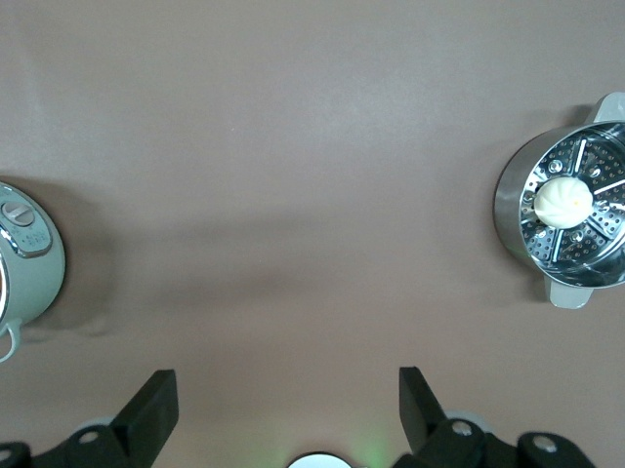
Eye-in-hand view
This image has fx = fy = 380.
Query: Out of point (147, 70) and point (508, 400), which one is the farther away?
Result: That would be point (508, 400).
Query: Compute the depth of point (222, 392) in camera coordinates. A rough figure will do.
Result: That's 67 centimetres.
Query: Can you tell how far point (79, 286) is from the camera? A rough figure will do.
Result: I'd say 63 centimetres.
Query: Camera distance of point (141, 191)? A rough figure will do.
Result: Its depth is about 60 centimetres.
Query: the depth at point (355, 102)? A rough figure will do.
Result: Roughly 57 centimetres.
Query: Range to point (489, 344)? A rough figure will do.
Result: Point (489, 344) sits about 65 centimetres away.
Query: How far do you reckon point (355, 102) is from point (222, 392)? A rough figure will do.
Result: 54 centimetres
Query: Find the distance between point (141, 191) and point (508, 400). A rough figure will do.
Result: Estimated: 73 centimetres.
